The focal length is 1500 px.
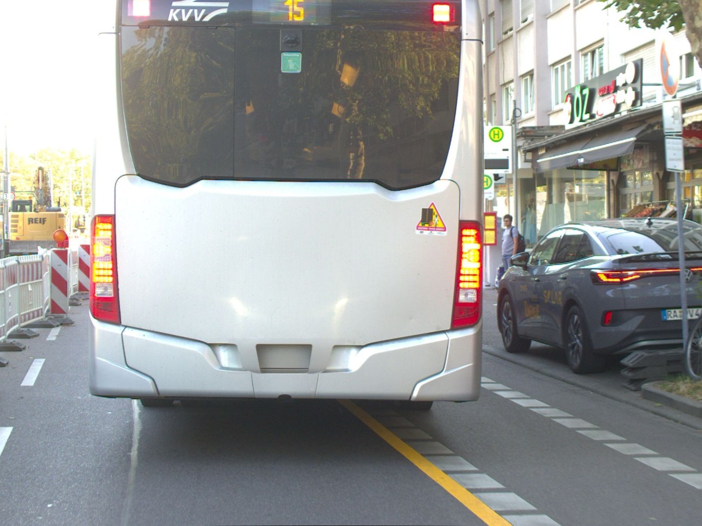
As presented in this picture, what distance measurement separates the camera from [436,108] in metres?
9.22

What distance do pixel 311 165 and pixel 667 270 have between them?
21.8ft

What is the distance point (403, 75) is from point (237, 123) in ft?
3.47

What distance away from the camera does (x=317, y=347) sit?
9.24 meters

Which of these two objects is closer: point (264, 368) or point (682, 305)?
point (264, 368)

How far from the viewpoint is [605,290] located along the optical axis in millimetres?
15302

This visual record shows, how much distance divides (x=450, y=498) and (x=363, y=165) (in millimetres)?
2068

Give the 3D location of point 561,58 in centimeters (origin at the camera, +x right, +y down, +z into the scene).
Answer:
(615, -596, 4405)

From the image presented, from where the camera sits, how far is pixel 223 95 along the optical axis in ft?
30.1

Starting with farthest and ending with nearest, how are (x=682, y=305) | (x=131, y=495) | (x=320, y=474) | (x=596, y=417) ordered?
(x=682, y=305) > (x=596, y=417) > (x=320, y=474) > (x=131, y=495)

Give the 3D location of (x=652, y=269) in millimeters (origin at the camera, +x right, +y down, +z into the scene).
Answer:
(2976, 67, 14913)

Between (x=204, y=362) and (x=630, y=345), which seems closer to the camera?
(x=204, y=362)

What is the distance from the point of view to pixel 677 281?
14974 millimetres

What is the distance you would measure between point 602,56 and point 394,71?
31798 mm

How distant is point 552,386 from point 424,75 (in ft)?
21.8

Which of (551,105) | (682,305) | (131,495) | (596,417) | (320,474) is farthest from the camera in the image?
(551,105)

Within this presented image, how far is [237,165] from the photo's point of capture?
915 centimetres

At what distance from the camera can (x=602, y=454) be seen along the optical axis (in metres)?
10.5

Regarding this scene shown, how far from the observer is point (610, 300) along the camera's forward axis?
1509 cm

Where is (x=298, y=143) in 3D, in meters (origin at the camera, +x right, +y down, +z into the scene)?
(-0.32, -0.73, 9.20)

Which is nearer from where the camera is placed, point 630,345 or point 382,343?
point 382,343

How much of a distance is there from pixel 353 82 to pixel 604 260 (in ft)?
22.2

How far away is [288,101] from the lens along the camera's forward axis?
9.19m
